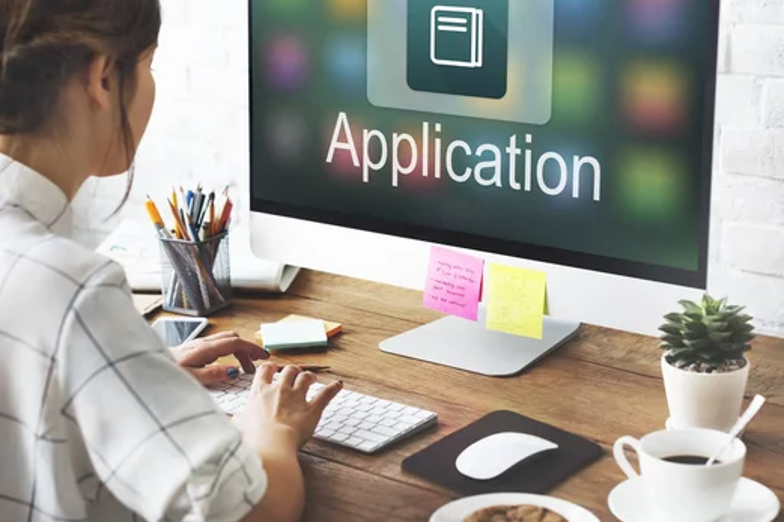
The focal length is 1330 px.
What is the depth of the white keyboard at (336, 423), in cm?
138.7
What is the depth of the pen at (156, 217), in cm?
174.9
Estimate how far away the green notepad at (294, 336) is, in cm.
163.1
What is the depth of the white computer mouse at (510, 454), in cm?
127.8
